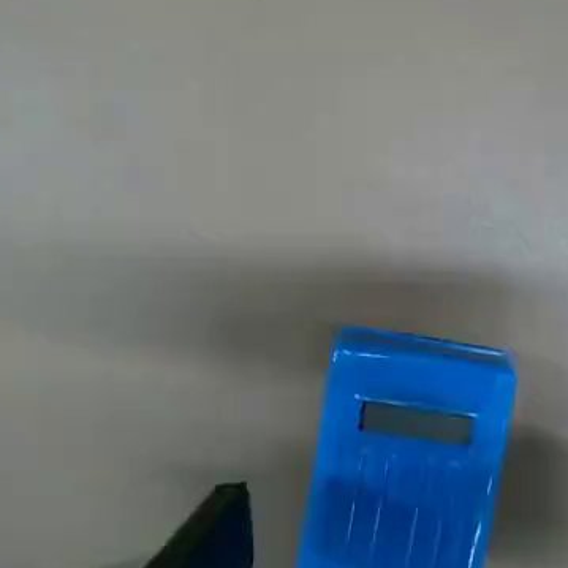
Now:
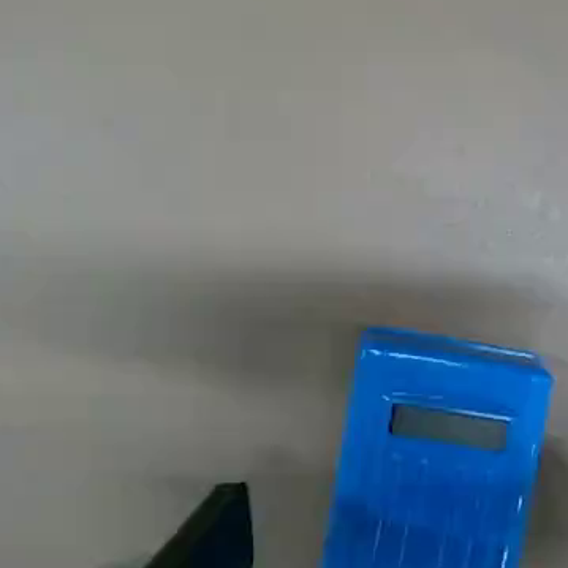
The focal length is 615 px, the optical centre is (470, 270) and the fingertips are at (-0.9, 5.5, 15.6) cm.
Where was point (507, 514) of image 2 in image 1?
[474, 504]
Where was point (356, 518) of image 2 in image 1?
[330, 509]
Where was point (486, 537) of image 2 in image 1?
[454, 525]
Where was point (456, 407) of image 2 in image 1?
[423, 404]
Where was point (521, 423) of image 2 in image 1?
[486, 418]
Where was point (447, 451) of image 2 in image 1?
[414, 445]
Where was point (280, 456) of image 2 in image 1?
[272, 444]
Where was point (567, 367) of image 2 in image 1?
[539, 362]
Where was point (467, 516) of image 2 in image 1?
[435, 506]
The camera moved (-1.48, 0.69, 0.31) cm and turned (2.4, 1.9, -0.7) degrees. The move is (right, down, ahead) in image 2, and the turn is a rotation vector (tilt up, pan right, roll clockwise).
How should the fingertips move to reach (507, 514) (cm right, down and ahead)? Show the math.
In image 1: (474, 504)
Lens distortion: small
With the camera's turn undone = (474, 504) rotated by (-2.4, -1.9, 0.7) degrees = (450, 534)
Shift in x = 450 - 507 = -57 px
Pixels from centre = 450 - 470 = -20 px
Depth = (focal length * move right - pixels from centre * move ahead) / shift = (615 * (-1.48) - (-20) * 0.31) / (-57) = (-910.2 - (-6.2)) / (-57) = -904 / (-57) = 15.9 cm
Right of the camera = (x - centre x) * depth / focal length = (507 - 470) * 15.9 / 615 = 1.0 cm
Down from the camera = (y - centre y) * depth / focal length = (514 - 270) * 15.9 / 615 = 6.3 cm
From the fingertips = (right, down, depth) - fingertips = (1.0, 6.3, 15.9) - (-0.9, 5.5, 15.6) = (1.9, 0.8, 0.3) cm
Between the fingers? yes
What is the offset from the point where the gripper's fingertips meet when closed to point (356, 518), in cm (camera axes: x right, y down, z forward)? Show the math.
In image 1: (330, 509)
Lens distortion: small
With the camera's turn undone = (330, 509) rotated by (-2.4, -1.9, 0.7) degrees = (303, 539)
Shift in x = 303 - 356 = -53 px
Pixels from centre = 303 - 470 = -167 px
Depth = (focal length * move right - pixels from centre * move ahead) / shift = (615 * (-1.48) - (-167) * 0.31) / (-53) = (-910.2 - (-51.77)) / (-53) = -858.43 / (-53) = 16.2 cm
Right of the camera = (x - centre x) * depth / focal length = (356 - 470) * 16.2 / 615 = -3.0 cm
Down from the camera = (y - centre y) * depth / focal length = (518 - 270) * 16.2 / 615 = 6.5 cm
From the fingertips = (right, down, depth) - fingertips = (-3.0, 6.5, 16.2) - (-0.9, 5.5, 15.6) = (-2.1, 1.0, 0.6) cm
Between the fingers? maybe
